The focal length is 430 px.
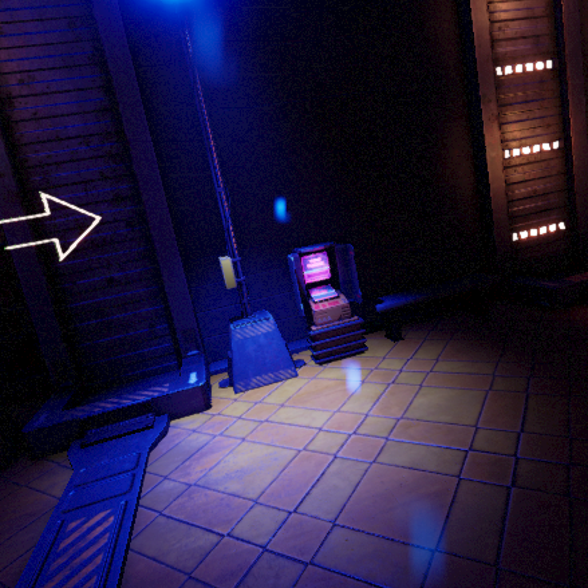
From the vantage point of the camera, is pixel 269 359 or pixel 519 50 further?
pixel 519 50

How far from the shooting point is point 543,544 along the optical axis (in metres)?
3.15

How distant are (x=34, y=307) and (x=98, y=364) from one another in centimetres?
141

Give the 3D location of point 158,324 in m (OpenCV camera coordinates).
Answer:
(-2.42, 0.54, 7.83)

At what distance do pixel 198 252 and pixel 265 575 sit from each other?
18.5ft

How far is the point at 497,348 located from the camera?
6567 millimetres

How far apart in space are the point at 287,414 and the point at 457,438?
2.27 m

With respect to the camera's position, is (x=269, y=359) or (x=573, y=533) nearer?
(x=573, y=533)

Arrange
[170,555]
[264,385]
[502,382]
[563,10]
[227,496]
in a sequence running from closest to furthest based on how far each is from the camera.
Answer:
[170,555] → [227,496] → [502,382] → [264,385] → [563,10]

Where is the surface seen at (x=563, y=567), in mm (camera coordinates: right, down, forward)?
(1862, 1884, 2943)

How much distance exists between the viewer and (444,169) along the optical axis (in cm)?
869

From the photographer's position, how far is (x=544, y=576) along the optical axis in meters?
2.91

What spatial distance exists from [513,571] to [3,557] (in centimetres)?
454

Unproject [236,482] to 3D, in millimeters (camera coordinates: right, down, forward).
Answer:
(-609, 2009, 4669)

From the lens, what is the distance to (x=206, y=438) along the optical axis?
573 cm

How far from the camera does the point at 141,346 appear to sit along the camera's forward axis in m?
7.83

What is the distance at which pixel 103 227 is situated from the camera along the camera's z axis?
24.2 ft

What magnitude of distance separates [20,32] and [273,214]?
4821 millimetres

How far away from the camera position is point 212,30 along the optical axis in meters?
7.38

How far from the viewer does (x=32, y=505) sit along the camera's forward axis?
16.6 feet

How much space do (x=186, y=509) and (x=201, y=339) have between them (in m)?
3.73

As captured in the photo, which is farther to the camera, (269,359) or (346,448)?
(269,359)

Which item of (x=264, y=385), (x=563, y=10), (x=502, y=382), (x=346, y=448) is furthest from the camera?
(x=563, y=10)
